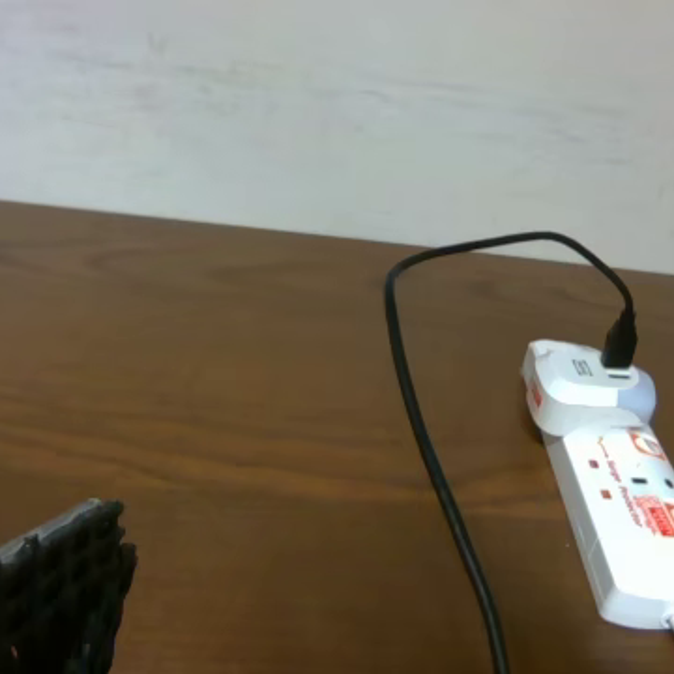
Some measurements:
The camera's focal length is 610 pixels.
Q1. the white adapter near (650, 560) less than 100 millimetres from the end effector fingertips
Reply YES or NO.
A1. NO

